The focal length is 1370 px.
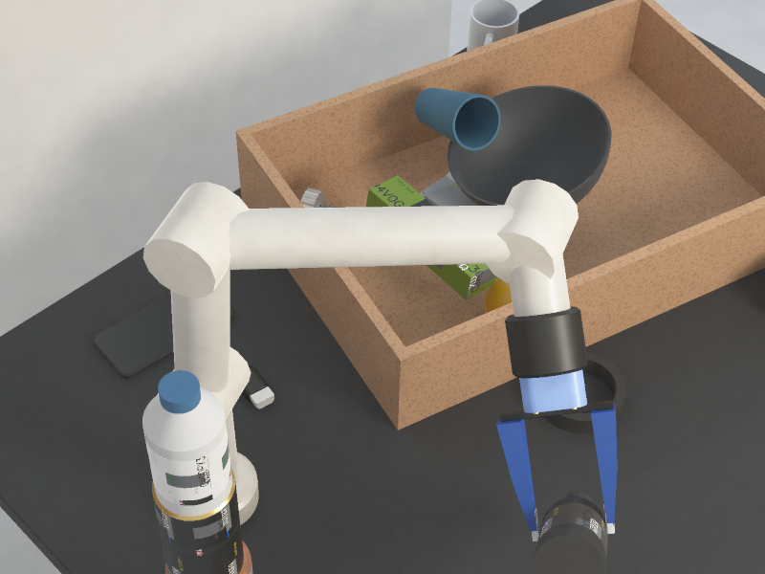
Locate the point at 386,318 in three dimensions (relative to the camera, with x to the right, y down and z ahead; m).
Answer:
(0.005, 0.036, 1.601)

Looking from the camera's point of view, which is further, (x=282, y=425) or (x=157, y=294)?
(x=157, y=294)

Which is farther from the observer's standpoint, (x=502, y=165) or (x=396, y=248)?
(x=502, y=165)

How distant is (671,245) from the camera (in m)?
1.524

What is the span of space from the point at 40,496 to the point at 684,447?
0.687m

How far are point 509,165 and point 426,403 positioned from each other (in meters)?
0.378

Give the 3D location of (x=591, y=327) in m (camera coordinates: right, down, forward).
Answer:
(0.237, 0.046, 1.557)

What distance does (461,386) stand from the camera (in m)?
1.503

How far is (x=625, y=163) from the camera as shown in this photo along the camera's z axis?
70.28 inches

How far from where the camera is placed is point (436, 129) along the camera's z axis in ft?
5.435

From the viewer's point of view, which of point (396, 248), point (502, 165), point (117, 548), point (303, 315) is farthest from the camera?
point (502, 165)

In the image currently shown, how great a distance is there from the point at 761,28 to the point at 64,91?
171.0 cm

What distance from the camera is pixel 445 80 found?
174.5 cm

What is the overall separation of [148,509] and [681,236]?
65.2 centimetres

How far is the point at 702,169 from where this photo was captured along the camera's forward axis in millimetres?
1779

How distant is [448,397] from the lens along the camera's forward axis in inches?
59.20

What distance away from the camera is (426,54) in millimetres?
2395
